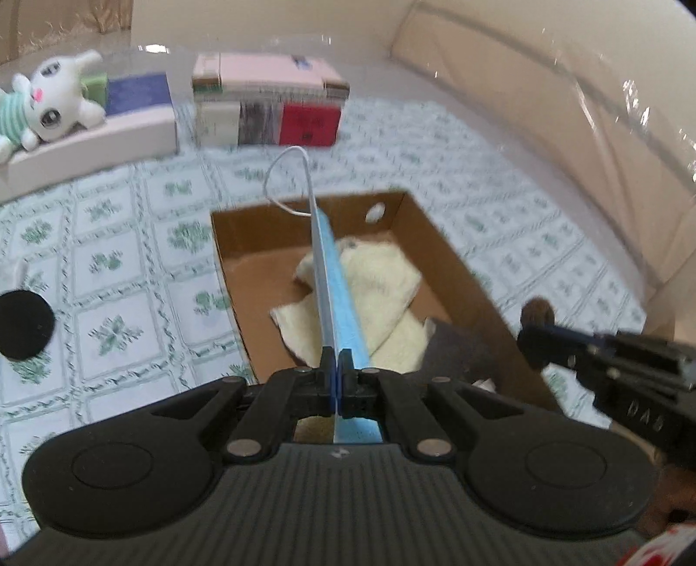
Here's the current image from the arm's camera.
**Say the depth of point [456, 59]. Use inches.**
The distance from the camera to point [456, 59] is 43.4 in.

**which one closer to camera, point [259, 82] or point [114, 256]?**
Of the two, point [259, 82] and point [114, 256], the one nearest the camera is point [114, 256].

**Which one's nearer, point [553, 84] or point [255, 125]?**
The nearer to the camera, of point [553, 84] and point [255, 125], is point [255, 125].

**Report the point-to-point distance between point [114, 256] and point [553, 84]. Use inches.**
Measured point to point, point [114, 256] and point [553, 84] are 51.7 in apart.

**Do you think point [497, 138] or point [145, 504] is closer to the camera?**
In this photo, of point [497, 138] and point [145, 504], the one closer to the camera is point [145, 504].

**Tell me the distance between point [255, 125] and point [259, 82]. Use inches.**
The segment joining point [255, 125] and point [259, 82] has a length of 2.7 in.

